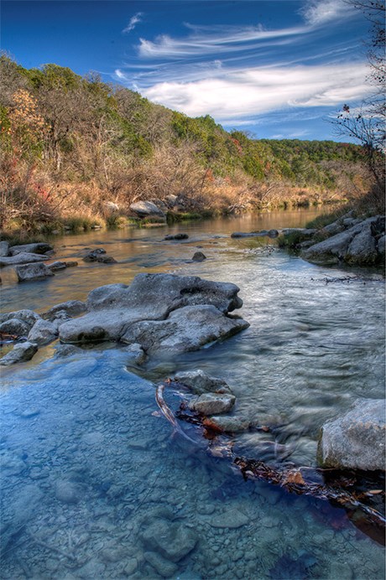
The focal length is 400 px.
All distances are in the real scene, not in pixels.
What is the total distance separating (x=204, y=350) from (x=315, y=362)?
1.18 metres

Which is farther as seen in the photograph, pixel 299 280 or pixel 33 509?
pixel 299 280

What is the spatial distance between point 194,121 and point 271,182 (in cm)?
2134

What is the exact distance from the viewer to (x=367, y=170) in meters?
11.2

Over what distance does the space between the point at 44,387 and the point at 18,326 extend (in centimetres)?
197

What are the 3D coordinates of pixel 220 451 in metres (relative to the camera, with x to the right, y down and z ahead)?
(0.17, 1.00, 2.51)

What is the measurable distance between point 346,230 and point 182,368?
876 centimetres

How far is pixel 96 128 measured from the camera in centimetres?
3341

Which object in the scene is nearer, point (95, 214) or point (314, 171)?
point (95, 214)

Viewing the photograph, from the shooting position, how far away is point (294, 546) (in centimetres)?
182

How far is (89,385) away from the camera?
3.58 m

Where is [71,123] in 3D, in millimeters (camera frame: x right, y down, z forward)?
(-9499, -13049, 31688)

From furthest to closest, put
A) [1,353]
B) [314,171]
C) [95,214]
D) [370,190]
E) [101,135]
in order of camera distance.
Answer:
[314,171] → [101,135] → [95,214] → [370,190] → [1,353]

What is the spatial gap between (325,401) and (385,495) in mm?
1118

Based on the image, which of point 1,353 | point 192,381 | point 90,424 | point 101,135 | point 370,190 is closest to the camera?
point 90,424

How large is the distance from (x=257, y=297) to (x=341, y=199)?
144ft

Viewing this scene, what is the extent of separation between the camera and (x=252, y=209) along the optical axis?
41.1 metres

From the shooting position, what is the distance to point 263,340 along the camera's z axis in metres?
4.61

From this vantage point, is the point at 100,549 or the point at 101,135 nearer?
the point at 100,549

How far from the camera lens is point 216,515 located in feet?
6.63

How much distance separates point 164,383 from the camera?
3564mm

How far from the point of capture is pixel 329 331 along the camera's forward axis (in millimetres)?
4801

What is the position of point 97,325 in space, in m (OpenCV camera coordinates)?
(-1.16, 0.44, 4.95)
